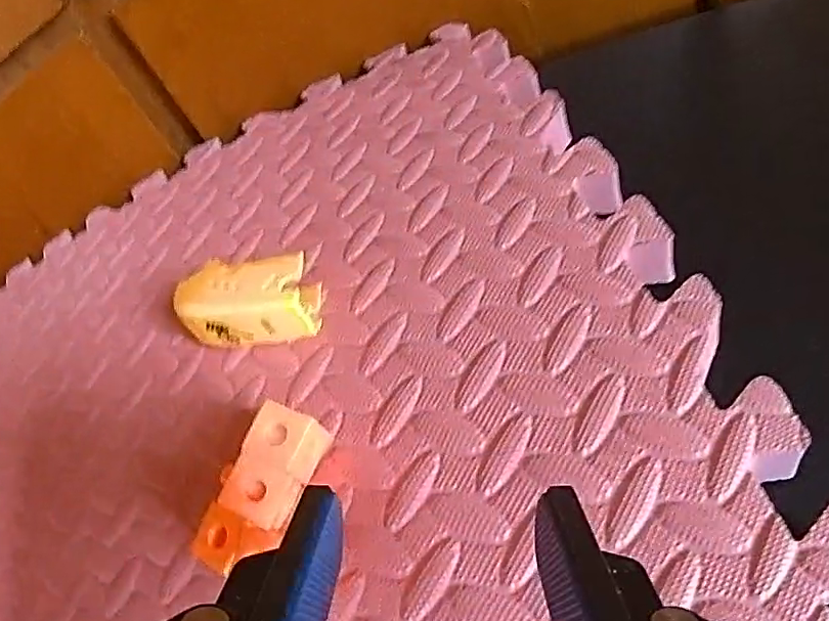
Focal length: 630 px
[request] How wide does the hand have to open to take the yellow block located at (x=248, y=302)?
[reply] 0.035 metres
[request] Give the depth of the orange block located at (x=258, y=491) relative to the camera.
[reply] 0.191 metres
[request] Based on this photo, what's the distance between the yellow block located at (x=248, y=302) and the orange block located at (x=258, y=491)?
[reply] 0.081 metres
